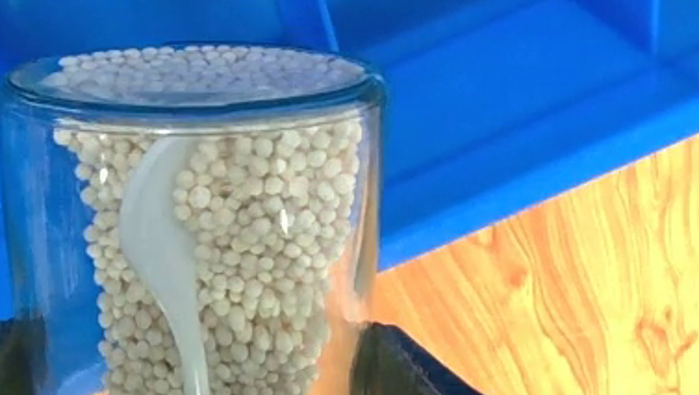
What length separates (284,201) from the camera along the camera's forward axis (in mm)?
109

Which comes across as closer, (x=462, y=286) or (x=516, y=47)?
(x=516, y=47)

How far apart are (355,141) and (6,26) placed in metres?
0.142

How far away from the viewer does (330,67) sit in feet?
0.423

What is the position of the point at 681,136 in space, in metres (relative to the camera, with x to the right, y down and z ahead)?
(0.084, -0.015, 0.219)

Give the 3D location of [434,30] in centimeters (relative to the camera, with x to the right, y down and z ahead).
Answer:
(2.6, -5.3, 26.1)

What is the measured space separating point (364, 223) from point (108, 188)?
0.040 m

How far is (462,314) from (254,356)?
26.7 centimetres

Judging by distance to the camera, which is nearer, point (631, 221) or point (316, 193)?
point (316, 193)

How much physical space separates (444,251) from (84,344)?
242 millimetres

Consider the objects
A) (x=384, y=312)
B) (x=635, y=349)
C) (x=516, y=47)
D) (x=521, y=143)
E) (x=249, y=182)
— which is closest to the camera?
(x=249, y=182)

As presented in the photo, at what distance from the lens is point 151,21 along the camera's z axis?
22.7 cm

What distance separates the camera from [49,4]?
0.213 metres

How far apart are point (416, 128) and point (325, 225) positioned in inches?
4.78

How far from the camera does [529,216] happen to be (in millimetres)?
345

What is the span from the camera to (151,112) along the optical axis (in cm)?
10.1

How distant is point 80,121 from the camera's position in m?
0.101

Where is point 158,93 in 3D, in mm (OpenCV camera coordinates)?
(-27, -15, 110)

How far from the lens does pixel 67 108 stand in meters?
0.102

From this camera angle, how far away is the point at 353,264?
0.122 m

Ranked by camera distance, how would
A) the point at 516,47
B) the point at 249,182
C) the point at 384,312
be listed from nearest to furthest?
the point at 249,182
the point at 516,47
the point at 384,312

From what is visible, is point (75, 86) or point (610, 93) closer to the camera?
point (75, 86)
